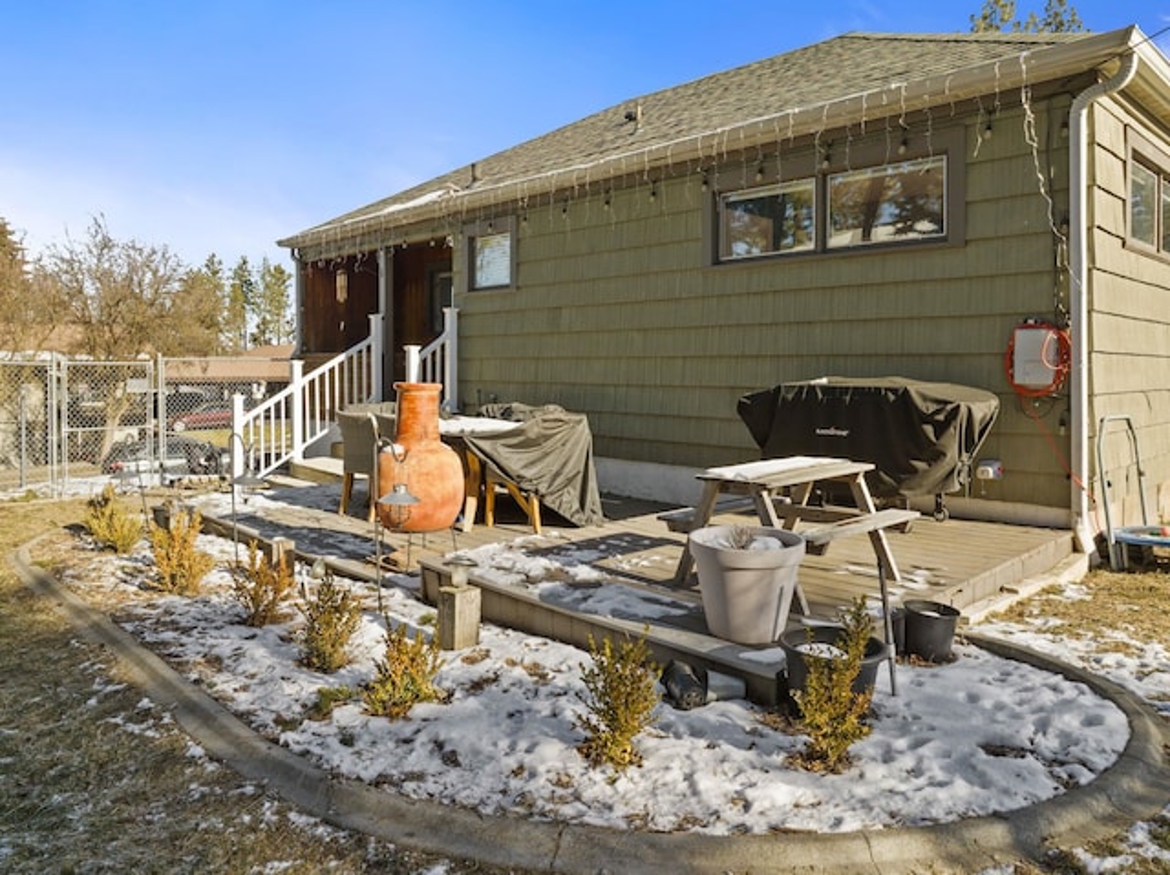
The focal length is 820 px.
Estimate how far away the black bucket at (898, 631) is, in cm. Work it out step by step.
Edge pixels: (897, 606), (899, 656)
Physical size ≈ 23.9 cm
Apparent size = √((899 - 897)² + (656 - 606)²) = 50 px
Distance from the camera = focal length × physical size / apparent size = 820 × 23.9 / 50 = 392.0 cm
